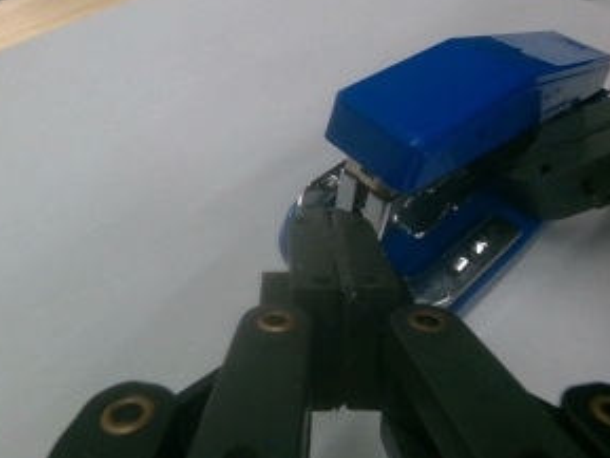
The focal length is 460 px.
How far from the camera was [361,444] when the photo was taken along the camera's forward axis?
11.1cm

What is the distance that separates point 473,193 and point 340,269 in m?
0.075

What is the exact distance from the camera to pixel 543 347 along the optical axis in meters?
0.127

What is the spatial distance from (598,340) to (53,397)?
145mm

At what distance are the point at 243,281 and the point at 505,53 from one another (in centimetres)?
9.2

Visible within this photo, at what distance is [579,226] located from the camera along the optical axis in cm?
15.2

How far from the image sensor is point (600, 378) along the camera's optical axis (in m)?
0.123

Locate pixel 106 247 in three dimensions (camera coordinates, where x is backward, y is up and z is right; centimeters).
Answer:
(-14.2, -0.6, -6.3)

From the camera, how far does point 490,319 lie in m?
0.131

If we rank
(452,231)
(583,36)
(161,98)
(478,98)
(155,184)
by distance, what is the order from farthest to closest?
(583,36) → (161,98) → (155,184) → (452,231) → (478,98)

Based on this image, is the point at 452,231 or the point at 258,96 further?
the point at 258,96

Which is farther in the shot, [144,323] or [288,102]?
[288,102]

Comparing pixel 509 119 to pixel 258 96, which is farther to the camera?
pixel 258 96

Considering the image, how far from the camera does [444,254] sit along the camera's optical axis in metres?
0.124

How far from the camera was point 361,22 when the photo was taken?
22.6 centimetres

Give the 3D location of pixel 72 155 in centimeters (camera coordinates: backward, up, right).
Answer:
(-16.6, 2.8, -8.7)

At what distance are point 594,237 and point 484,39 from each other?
0.257 ft

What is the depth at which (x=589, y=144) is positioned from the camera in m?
0.119

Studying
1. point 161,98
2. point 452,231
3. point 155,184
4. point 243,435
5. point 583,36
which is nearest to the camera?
point 243,435

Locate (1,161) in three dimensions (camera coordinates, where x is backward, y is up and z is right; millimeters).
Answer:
(-163, 25, -113)

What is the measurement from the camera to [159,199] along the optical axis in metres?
0.154

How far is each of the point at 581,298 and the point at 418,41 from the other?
0.453 feet

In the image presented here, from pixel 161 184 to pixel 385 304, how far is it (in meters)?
0.116
